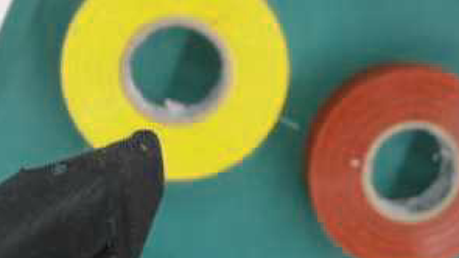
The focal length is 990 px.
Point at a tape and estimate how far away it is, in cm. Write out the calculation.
Location: (209, 137)
Opposite edges: (73, 18), (279, 113)
Size in pixels = √((279 − 73)² + (113 − 18)²) = 227 px
Physical size ≈ 7.6 cm
Depth = focal length × physical size / size in pixels = 990 × 7.6 / 227 = 33.1 cm
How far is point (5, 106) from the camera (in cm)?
34.6
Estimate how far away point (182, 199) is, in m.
0.363
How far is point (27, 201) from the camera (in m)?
0.108
